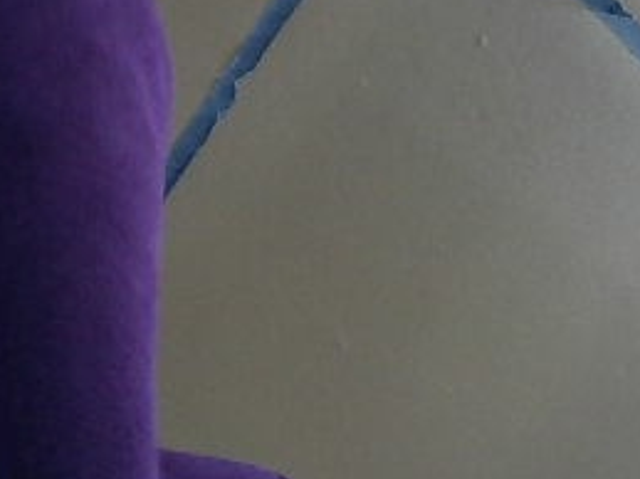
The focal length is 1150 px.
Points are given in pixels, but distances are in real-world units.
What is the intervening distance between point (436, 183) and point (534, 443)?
16.0 cm

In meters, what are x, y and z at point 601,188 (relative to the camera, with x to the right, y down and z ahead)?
(0.119, -0.022, 0.490)

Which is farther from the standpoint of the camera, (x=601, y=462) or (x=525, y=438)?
(x=601, y=462)

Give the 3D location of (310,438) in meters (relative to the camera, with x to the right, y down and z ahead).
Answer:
(-0.004, 0.078, 0.461)

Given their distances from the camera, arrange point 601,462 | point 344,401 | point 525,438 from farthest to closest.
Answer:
1. point 601,462
2. point 525,438
3. point 344,401

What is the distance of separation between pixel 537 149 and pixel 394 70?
0.085m

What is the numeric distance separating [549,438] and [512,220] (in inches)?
4.94

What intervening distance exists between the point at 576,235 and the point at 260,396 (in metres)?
0.155

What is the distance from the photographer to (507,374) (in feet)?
1.667

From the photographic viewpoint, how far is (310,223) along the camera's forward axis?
0.416 m

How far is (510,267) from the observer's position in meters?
0.480

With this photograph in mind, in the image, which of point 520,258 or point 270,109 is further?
point 520,258

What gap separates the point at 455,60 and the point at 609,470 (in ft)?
0.842

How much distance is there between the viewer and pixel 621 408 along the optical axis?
0.563 metres

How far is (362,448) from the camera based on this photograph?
480 millimetres

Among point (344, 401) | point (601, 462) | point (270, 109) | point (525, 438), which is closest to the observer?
point (270, 109)

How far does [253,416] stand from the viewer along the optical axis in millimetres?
441

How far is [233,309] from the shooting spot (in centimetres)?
41.4

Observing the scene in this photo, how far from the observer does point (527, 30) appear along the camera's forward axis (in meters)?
0.430

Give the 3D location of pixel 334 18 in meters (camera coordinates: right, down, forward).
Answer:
(0.005, -0.074, 0.383)

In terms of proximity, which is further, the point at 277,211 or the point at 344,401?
the point at 344,401

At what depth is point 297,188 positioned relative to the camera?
40.6 cm

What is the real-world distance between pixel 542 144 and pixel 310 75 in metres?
0.119
